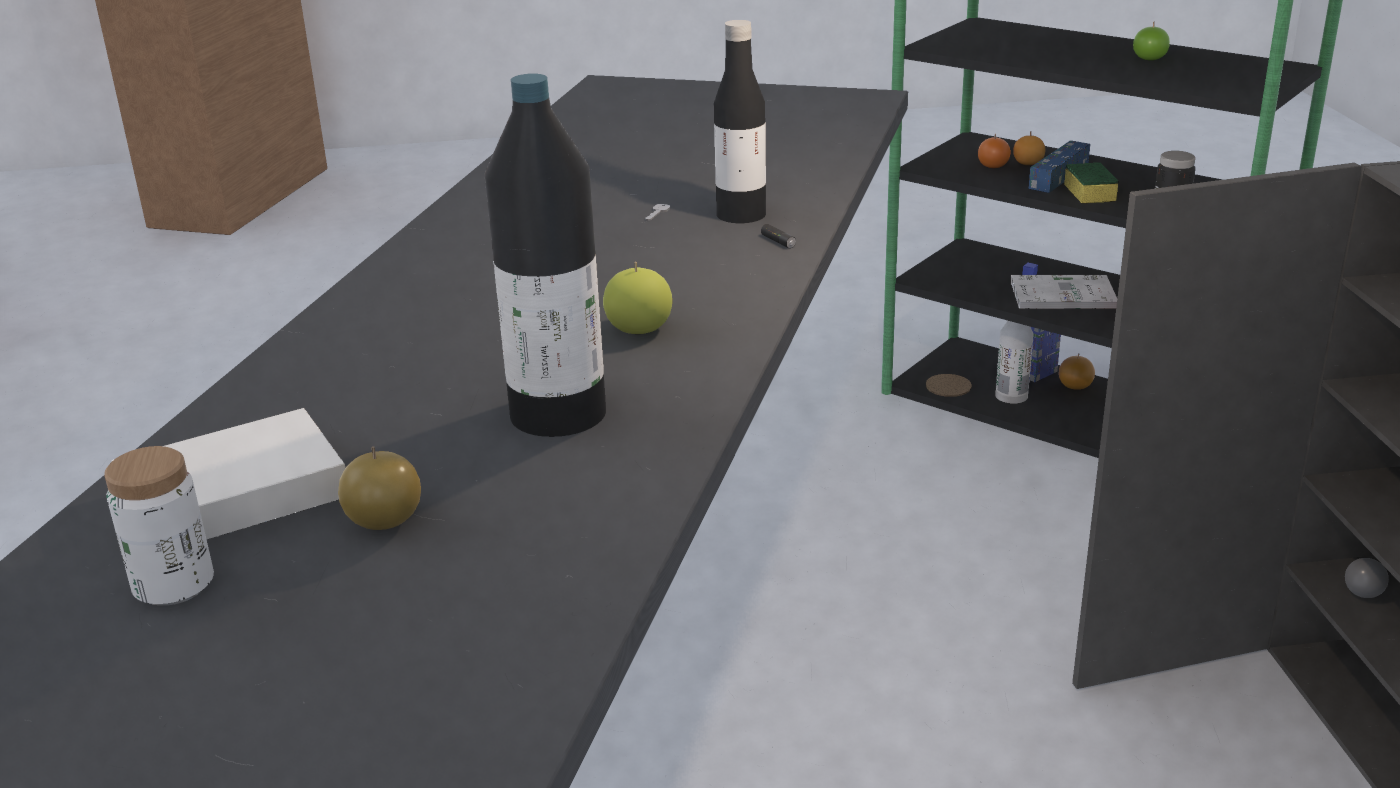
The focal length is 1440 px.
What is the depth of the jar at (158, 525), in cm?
106.9
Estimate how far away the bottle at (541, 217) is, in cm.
125.8
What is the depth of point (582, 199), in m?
1.200
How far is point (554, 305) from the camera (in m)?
1.223
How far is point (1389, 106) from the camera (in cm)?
424.2
